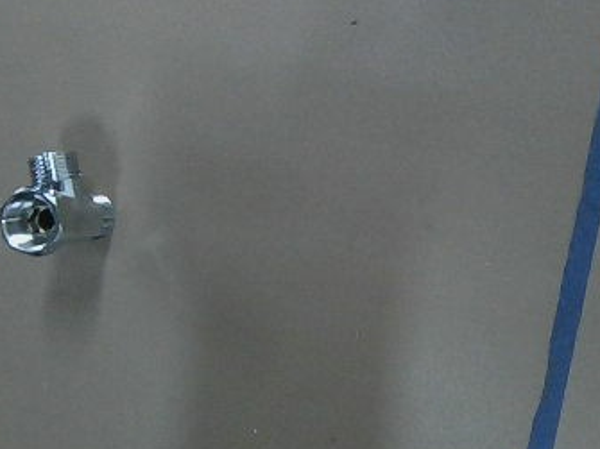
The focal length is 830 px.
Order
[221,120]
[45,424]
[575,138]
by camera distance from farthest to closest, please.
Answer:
[45,424] → [221,120] → [575,138]

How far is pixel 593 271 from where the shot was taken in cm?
33.4

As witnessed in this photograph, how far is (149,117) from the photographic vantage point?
1.196 ft

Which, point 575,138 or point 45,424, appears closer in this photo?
point 575,138

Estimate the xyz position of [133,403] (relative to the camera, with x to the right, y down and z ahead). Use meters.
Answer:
(-0.074, 0.079, 0.374)

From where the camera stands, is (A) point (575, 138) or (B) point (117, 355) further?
(B) point (117, 355)

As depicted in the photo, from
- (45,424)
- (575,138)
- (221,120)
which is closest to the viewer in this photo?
(575,138)

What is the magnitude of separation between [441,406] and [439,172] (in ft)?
0.322

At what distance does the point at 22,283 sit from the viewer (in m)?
0.381

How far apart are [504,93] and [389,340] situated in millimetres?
114

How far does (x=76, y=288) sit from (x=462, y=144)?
0.598 feet

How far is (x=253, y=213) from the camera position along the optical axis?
1.177 ft

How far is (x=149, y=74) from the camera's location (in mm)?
363

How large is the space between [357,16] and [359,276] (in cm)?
11.0

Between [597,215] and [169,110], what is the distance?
0.186 meters

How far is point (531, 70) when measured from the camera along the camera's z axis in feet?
1.092

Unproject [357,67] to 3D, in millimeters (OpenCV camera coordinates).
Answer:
(24, -67, 346)

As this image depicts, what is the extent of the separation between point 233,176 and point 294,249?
0.041m

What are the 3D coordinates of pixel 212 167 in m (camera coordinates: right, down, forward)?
(-0.038, -0.025, 0.361)

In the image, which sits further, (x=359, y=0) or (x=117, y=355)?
(x=117, y=355)

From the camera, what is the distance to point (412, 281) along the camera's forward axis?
0.348 metres

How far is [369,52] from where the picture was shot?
13.56 inches

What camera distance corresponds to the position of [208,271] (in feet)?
1.194
